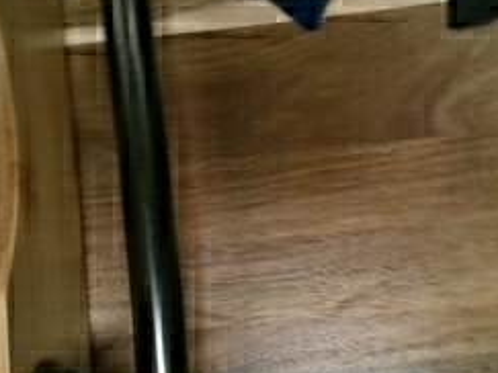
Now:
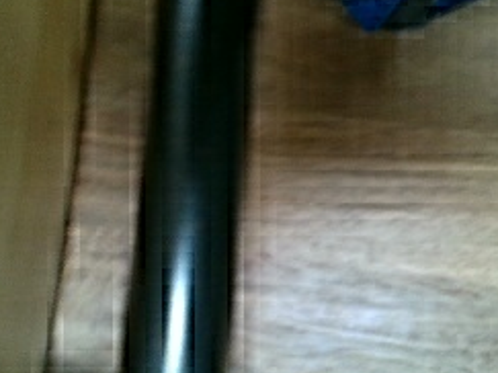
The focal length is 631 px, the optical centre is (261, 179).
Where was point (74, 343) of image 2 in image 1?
[104, 321]
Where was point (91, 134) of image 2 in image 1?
[86, 201]
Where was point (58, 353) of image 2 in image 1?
[95, 328]
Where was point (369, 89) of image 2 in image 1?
[238, 140]
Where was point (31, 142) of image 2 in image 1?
[59, 210]
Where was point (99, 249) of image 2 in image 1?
[105, 265]
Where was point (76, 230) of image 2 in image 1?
[89, 258]
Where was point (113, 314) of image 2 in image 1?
[121, 300]
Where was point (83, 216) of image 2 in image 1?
[91, 249]
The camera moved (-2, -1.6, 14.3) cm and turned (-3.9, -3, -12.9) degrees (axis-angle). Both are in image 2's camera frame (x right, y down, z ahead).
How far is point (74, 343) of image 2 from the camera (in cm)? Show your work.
Same point in image 1: (104, 321)
Lens distortion: small
Without the rotation = (104, 321) rotated by (3.9, 3, 12.9) degrees = (118, 241)
Shift in y = 241 - 343 = -102 px
Pixels from centre = 241 - 179 = 62 px
Depth = (focal length × move down - pixels from centre × move ahead) / shift = (631 × (-1.6) - 62 × 14.3) / (-102) = (-1009.6 - 886.6) / (-102) = -1896.2 / (-102) = 18.6 cm
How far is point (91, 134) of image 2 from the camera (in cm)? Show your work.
Same point in image 1: (86, 201)
Lens distortion: small
Without the rotation = (86, 201) rotated by (3.9, 3, 12.9) degrees = (125, 123)
Shift in x = 125 - 91 = 34 px
Pixels from centre = 125 - 261 = -136 px
Depth = (focal length × move right - pixels from centre × move ahead) / shift = (631 × (-2) - (-136) × 14.3) / 34 = (-1262 - (-1944.8)) / 34 = 682.8 / 34 = 20.1 cm
